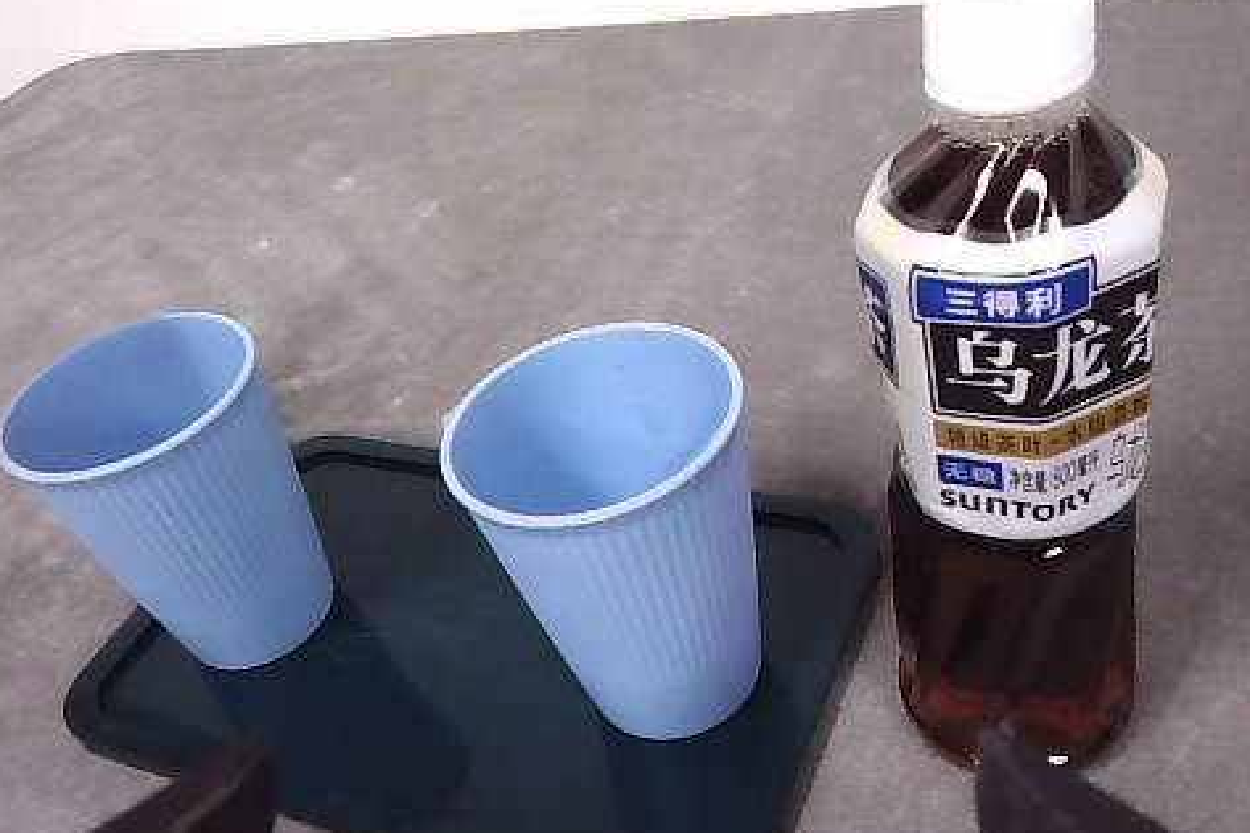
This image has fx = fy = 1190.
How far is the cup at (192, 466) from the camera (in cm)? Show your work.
Physical size ~ 12.1 cm
Edge pixels: (76, 350), (329, 603)
Size in the image = sqrt((329 - 76)**2 + (603 - 350)**2) = 358 px
Depth = focal length * physical size / size in the image = 1190 * 12.1 / 358 = 40.2 cm
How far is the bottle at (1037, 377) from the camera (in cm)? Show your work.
Physical size ~ 5.3 cm
Edge pixels: (883, 367), (1149, 385)
Size in the image = sqrt((1149 - 883)**2 + (385 - 367)**2) = 267 px
Depth = focal length * physical size / size in the image = 1190 * 5.3 / 267 = 23.6 cm
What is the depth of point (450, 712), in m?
0.39
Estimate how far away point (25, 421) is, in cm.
38.7
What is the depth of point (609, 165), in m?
0.65
